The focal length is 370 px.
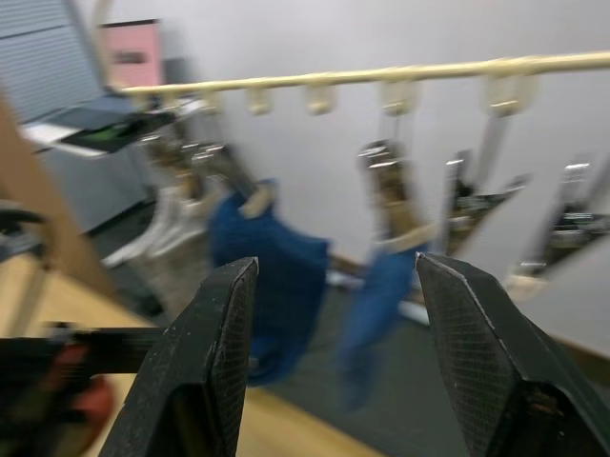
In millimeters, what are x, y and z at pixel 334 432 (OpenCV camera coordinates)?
(24, 169, 299)

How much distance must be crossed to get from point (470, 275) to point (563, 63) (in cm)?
17.6

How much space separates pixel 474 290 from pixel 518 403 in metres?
0.02

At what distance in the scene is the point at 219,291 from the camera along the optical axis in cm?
7.8

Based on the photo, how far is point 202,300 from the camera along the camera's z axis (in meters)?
0.08

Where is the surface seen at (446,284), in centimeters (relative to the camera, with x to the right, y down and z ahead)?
(3.3, 1.4, 8.6)

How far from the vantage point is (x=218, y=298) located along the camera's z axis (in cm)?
7.5

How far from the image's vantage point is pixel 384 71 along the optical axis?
0.756 ft

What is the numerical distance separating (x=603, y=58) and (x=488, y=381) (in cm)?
19.7

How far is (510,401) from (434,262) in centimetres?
3.8

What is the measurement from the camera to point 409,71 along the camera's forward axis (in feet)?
0.74

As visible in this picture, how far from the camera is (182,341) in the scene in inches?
2.63

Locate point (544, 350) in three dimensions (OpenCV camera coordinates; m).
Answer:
(0.041, 0.021, 0.062)

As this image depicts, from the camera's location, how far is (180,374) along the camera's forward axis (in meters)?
0.06

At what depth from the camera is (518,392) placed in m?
0.06

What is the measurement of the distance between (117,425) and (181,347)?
15 mm

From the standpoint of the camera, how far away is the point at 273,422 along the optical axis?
1.027 ft
